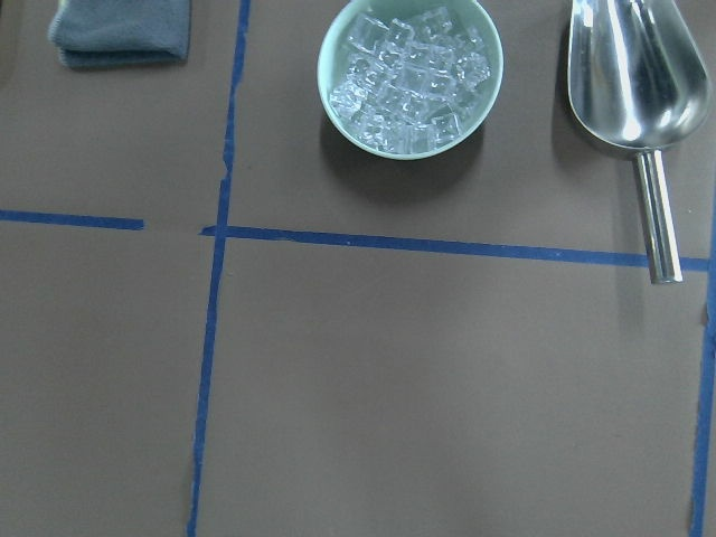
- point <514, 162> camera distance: 42.1 cm
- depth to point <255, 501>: 43.7 cm
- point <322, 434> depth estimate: 43.2 cm
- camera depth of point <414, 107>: 39.7 cm
